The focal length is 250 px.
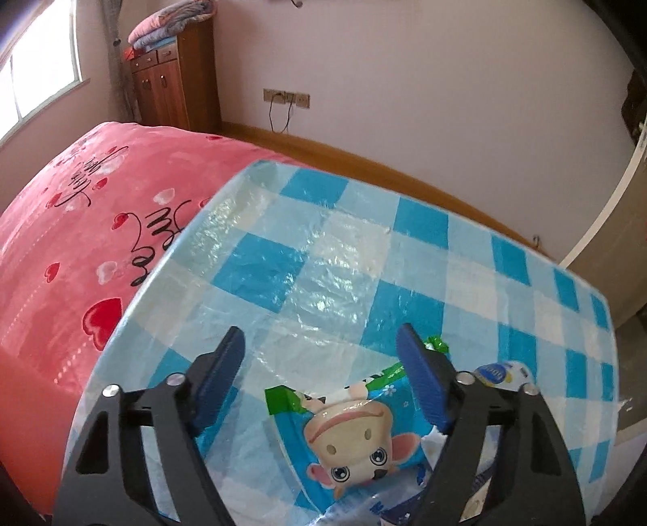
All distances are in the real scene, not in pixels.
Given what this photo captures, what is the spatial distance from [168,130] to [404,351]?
0.835m

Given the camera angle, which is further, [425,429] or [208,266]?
[208,266]

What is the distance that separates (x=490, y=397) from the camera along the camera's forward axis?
0.059m

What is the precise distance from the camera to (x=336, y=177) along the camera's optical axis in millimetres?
256

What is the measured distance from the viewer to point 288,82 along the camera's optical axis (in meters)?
1.154

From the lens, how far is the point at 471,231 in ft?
0.750

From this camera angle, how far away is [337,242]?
20.1 cm

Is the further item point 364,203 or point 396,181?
point 396,181

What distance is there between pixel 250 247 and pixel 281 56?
1451mm

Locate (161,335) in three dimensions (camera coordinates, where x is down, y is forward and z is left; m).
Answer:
(0.049, 0.140, 0.108)

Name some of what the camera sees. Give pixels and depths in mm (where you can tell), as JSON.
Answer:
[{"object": "checked table", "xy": [323, 251], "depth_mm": 195}, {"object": "pink quilted bed", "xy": [81, 242]}, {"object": "wooden cabinet", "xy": [174, 81], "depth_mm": 1123}, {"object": "blue snack wrapper", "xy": [347, 433], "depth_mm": 93}]

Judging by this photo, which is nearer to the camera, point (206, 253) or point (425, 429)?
point (425, 429)

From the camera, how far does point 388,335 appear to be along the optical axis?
0.518 ft

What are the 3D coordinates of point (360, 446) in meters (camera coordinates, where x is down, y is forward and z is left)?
(0.084, 0.091, -0.019)

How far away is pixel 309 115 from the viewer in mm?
1264

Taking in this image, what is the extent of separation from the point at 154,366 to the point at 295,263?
0.128 metres

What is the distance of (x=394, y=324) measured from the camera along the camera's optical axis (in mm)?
163

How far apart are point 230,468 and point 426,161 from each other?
1.343 meters
